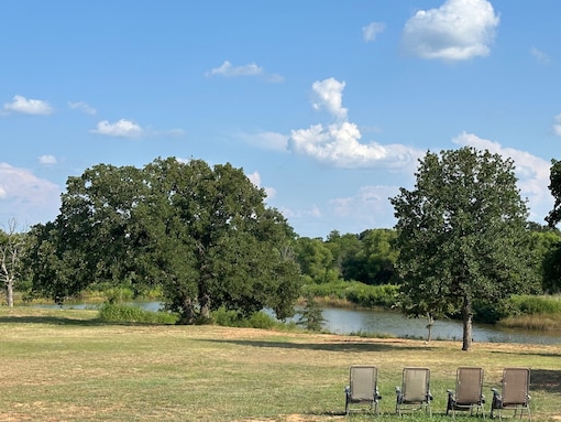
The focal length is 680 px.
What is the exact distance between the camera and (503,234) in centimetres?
2572

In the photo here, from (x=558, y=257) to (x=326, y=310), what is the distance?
47193mm

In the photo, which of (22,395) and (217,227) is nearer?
(22,395)

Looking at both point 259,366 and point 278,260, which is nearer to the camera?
point 259,366

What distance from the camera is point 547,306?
52.7m

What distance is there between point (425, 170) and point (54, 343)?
16114 mm

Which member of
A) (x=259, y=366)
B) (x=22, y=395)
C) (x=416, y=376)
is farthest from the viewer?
(x=259, y=366)

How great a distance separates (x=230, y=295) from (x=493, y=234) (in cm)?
1692

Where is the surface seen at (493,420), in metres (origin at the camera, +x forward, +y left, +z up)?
(11.60, -3.69, -3.63)

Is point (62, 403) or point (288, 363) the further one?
point (288, 363)

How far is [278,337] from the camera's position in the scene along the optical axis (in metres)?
32.3

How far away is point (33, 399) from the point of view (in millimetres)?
14029

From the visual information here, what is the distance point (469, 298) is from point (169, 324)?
64.6ft

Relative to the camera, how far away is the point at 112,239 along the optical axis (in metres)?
36.8

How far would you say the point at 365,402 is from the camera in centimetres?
1201

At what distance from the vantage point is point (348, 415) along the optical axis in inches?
469

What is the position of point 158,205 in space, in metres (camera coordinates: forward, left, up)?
(36.99, 6.62, 0.30)

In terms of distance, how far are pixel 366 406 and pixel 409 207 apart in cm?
1496

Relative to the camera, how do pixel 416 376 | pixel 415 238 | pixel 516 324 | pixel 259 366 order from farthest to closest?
pixel 516 324 > pixel 415 238 > pixel 259 366 > pixel 416 376

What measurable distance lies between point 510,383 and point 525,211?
16378 mm

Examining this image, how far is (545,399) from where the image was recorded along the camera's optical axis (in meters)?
13.9

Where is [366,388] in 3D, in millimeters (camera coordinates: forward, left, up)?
(11995, -1541, -3161)

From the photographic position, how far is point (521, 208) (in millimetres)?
26617
